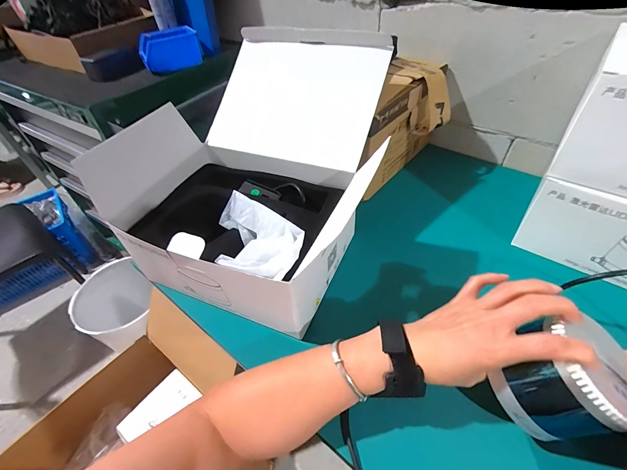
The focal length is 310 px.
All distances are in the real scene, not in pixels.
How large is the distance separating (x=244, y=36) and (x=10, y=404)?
1461mm

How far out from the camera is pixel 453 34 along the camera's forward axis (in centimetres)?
55.1

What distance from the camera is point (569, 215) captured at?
411 millimetres

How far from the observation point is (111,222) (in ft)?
1.381

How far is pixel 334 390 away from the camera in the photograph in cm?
30.6

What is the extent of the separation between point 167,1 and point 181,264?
747 millimetres

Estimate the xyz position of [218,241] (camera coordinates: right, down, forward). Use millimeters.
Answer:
(-123, 8, 403)

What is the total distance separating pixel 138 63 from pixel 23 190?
2114 millimetres

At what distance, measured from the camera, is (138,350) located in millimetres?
955

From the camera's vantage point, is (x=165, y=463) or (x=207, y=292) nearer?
(x=165, y=463)

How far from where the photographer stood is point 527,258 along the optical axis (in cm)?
47.0

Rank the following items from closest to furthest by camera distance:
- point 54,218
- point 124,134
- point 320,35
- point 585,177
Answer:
point 585,177
point 124,134
point 320,35
point 54,218

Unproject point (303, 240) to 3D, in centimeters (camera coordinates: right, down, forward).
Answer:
(-1.2, 0.7, 38.2)

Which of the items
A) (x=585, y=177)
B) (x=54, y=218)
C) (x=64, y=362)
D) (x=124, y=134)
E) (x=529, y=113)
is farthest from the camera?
(x=54, y=218)

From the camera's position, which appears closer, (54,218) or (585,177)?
(585,177)

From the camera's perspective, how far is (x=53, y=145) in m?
1.143

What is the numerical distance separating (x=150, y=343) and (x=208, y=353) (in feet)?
0.577

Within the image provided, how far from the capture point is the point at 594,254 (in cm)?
42.3

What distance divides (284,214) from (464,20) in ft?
1.503

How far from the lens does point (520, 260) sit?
1.540ft

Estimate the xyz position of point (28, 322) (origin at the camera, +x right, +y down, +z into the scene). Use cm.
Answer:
(-133.1, 40.9, 146.5)

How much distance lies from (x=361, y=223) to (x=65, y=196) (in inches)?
59.96

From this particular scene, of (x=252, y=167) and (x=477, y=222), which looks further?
(x=252, y=167)
